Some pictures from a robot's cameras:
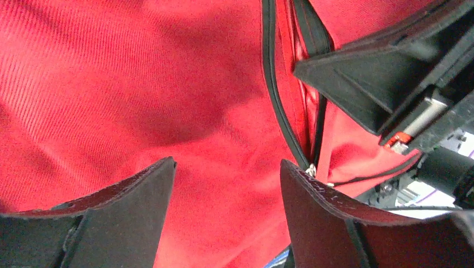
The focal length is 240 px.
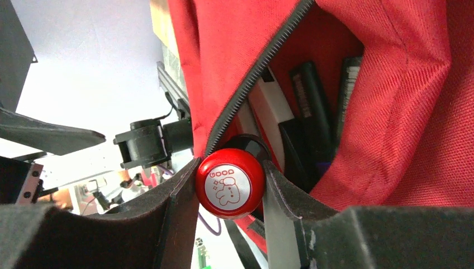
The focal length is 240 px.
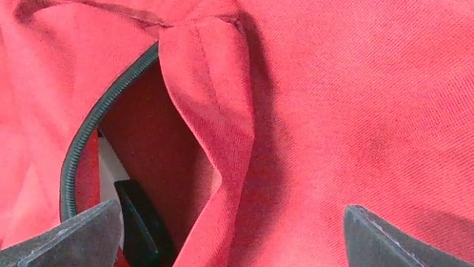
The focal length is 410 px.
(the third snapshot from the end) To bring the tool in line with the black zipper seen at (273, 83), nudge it right.
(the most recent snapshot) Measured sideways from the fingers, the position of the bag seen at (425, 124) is 8.4 cm to the right.
